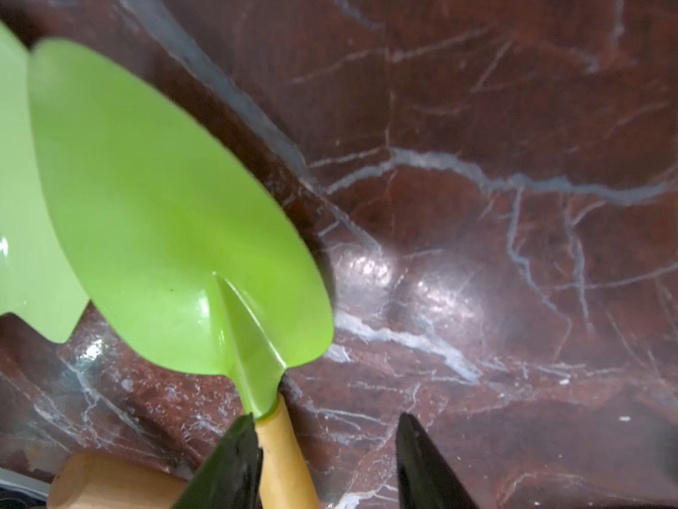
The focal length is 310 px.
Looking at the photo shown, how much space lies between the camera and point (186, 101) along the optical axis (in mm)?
73

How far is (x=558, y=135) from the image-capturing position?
7.2 centimetres

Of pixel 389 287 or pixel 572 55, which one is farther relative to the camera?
pixel 389 287

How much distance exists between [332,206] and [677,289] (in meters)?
0.10

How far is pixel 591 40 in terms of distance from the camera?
0.206ft

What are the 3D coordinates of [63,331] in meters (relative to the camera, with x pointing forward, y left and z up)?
(0.114, 0.105, -0.027)

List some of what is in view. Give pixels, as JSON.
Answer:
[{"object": "green shovel", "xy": [178, 228]}]

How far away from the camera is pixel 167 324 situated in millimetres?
95

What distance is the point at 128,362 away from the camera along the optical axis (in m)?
0.13

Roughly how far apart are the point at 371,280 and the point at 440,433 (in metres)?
0.08

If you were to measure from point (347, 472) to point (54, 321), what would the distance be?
5.57 inches

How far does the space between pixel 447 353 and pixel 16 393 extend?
0.664ft

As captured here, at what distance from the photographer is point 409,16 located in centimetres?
6.3

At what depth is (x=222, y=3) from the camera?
0.208ft

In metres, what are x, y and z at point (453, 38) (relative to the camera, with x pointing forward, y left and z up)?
(0.064, -0.023, 0.041)

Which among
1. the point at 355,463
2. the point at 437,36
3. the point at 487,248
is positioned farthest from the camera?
the point at 355,463

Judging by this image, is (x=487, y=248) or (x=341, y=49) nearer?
(x=341, y=49)

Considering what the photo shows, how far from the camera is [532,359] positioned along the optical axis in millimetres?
107
